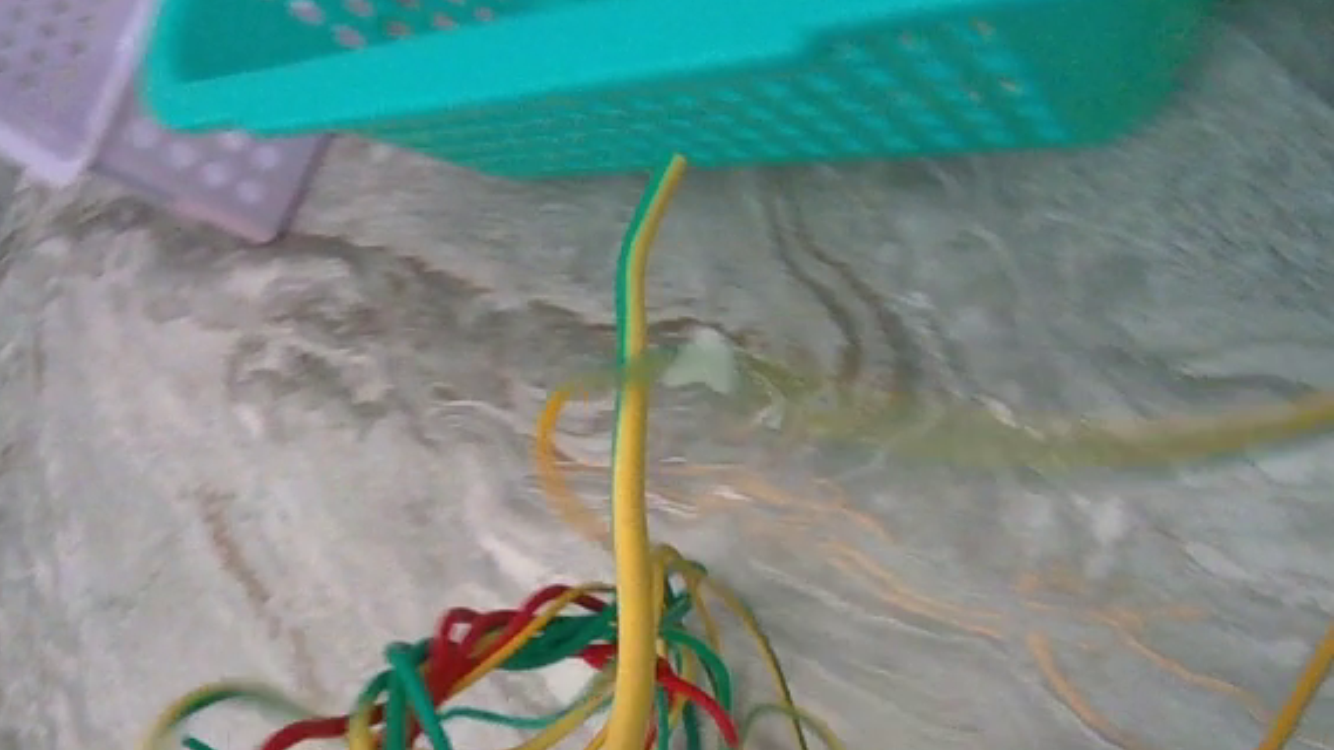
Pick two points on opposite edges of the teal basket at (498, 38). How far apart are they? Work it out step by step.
Real span ≈ 23.9 cm
Edges: (153, 39), (1194, 39)
Span in pixels = 1194 − 153 = 1041 px
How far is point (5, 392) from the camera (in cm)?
50.4
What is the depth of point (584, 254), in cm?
27.7
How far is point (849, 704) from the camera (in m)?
0.201
